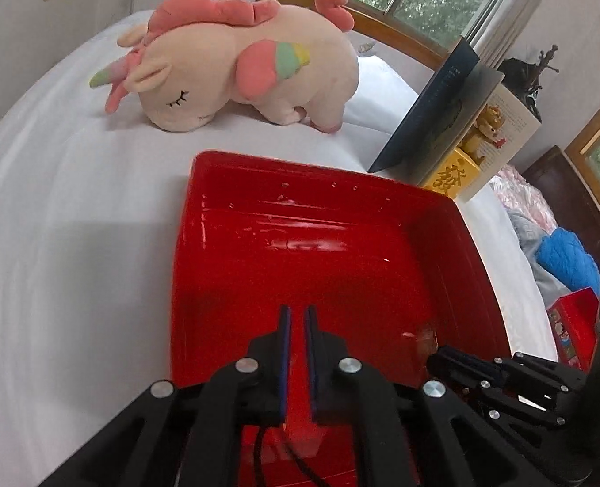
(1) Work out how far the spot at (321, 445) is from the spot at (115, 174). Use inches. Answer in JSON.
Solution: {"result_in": 11.5}
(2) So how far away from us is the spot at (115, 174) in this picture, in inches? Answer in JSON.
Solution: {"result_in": 8.4}
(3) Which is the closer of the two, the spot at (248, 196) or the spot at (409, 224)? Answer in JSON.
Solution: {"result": "spot at (248, 196)"}
